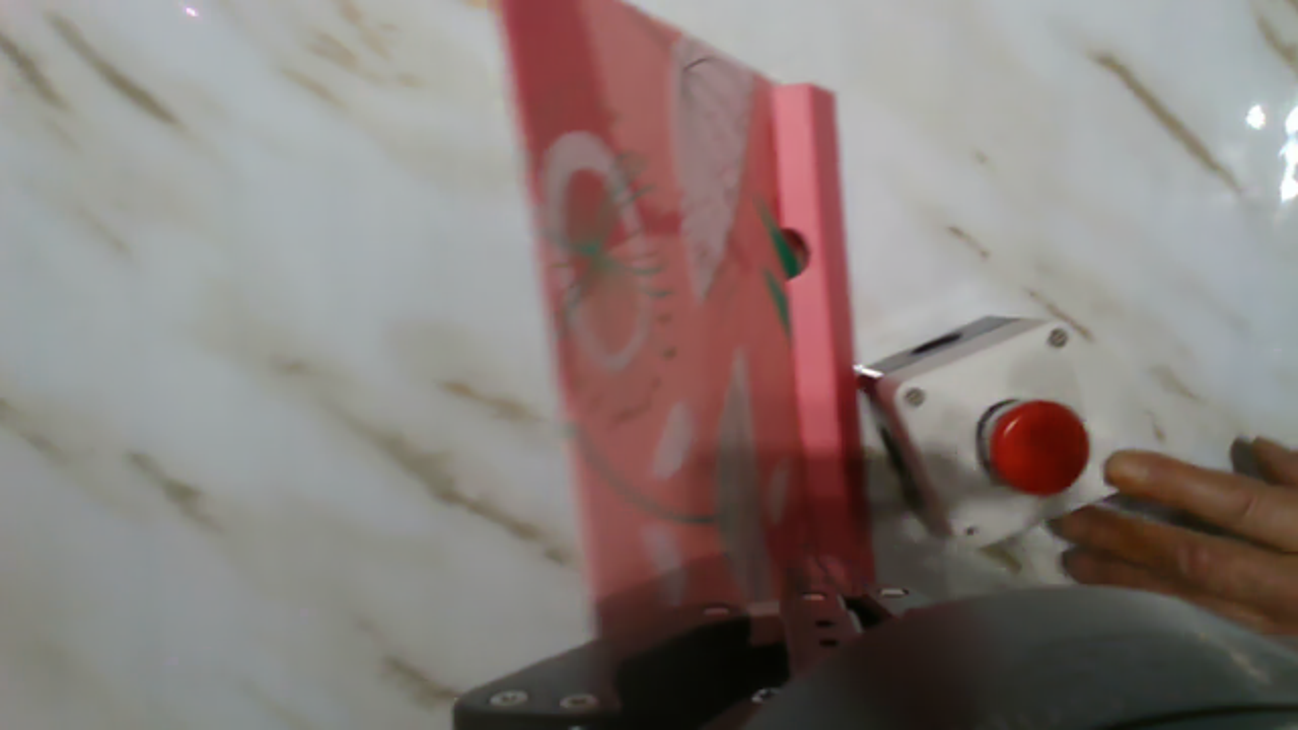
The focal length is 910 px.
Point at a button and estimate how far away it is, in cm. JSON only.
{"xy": [1035, 428], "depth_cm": 32.5}
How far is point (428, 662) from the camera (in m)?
0.431
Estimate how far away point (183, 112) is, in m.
0.402
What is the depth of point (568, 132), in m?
0.222
